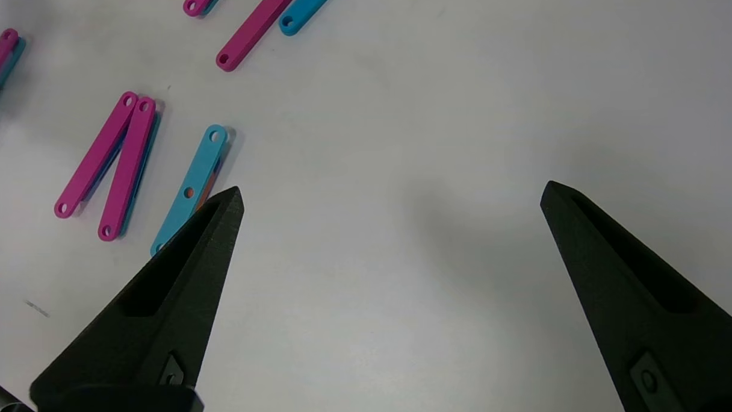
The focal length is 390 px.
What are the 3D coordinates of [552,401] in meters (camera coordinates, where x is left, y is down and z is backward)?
(-0.111, 0.116, -0.230)

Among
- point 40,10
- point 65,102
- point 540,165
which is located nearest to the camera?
point 540,165

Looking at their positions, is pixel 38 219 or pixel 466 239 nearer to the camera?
pixel 466 239

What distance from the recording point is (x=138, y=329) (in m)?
0.073

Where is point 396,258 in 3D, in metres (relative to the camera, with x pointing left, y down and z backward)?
(-0.021, 0.036, -0.271)

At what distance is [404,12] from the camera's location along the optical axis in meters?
0.307

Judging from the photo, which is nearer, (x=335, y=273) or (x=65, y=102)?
(x=335, y=273)

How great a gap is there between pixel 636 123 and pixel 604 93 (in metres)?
0.027

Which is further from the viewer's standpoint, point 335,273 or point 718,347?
point 335,273

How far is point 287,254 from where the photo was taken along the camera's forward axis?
292mm

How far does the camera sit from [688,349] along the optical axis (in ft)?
0.226

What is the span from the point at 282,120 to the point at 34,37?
0.322m

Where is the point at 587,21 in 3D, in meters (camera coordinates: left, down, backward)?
(-0.152, -0.126, -0.270)

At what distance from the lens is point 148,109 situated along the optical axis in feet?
1.108

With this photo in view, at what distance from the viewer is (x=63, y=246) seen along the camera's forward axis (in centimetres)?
35.0

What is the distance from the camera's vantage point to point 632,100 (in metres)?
0.253

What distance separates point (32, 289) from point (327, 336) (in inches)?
11.37

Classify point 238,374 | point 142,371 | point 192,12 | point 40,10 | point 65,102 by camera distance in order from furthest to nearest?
point 40,10 → point 65,102 → point 192,12 → point 238,374 → point 142,371

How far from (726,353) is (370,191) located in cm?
22.8

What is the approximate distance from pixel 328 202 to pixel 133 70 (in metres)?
0.242

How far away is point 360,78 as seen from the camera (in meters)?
0.306

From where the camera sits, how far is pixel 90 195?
1.159 ft

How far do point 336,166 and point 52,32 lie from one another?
36.1 centimetres
